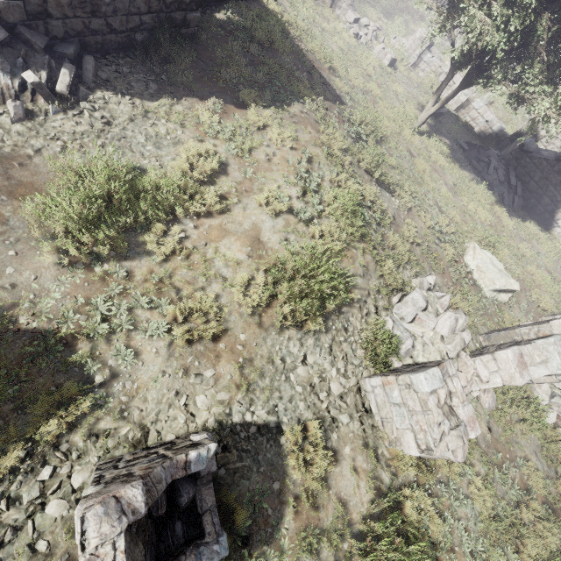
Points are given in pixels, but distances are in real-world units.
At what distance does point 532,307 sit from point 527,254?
367 cm

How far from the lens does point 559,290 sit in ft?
43.0

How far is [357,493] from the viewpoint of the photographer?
4746mm

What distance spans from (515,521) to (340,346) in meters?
5.12

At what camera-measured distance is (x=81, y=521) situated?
2045 millimetres

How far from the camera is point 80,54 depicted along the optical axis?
693 centimetres

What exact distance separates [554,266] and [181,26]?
769 inches

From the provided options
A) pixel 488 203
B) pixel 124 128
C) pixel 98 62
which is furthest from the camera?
pixel 488 203

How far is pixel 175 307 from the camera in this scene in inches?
203

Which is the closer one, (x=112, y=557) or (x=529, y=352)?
(x=112, y=557)

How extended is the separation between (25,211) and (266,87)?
25.1ft

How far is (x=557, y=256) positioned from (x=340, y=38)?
1777 centimetres

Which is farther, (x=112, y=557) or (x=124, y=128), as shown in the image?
(x=124, y=128)

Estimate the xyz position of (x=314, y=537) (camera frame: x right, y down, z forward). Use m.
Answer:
(0.50, 3.83, 4.17)

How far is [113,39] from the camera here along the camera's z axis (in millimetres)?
7344

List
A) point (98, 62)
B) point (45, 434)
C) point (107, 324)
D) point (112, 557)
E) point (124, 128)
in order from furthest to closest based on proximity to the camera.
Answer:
1. point (98, 62)
2. point (124, 128)
3. point (107, 324)
4. point (45, 434)
5. point (112, 557)

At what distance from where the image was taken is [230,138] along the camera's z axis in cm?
744

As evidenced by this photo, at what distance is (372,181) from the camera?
9.64 m

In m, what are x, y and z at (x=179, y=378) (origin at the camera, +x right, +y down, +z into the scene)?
(-1.65, 1.59, 4.57)

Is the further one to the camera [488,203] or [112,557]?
[488,203]

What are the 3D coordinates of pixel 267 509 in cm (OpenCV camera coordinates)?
(-19, 336, 411)

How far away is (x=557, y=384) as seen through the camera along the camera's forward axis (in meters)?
8.79

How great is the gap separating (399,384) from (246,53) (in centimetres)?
1108
